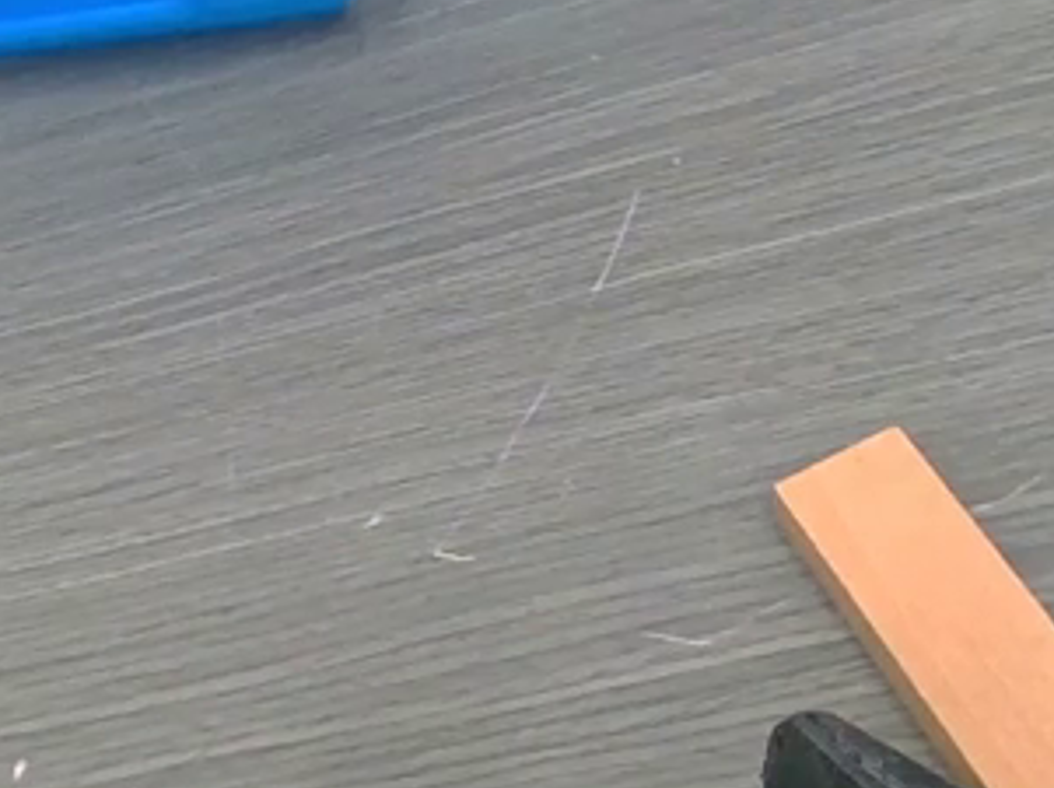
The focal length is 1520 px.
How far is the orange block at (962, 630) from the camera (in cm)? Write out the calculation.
Physical size ≈ 2.8 cm
Edge pixels: (893, 685), (1023, 584)
Size in the image = √((1023 - 893)² + (685 - 584)²) = 165 px
Depth = focal length × physical size / size in the image = 1520 × 2.8 / 165 = 25.8 cm
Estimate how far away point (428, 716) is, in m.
0.284
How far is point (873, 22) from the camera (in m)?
0.336
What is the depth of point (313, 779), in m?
0.284
